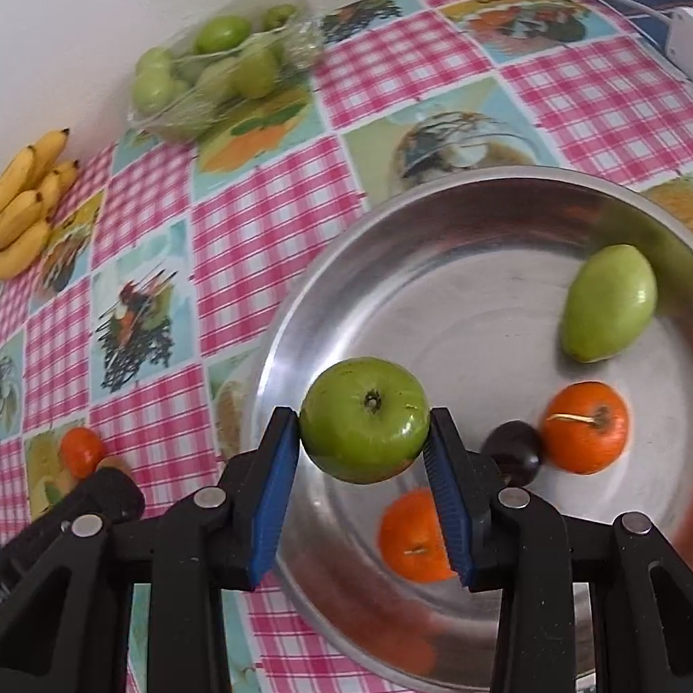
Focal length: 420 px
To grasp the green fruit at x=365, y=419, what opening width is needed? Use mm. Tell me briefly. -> Probably around 33 mm.
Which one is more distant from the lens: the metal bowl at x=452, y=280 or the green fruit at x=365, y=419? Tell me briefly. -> My answer is the metal bowl.
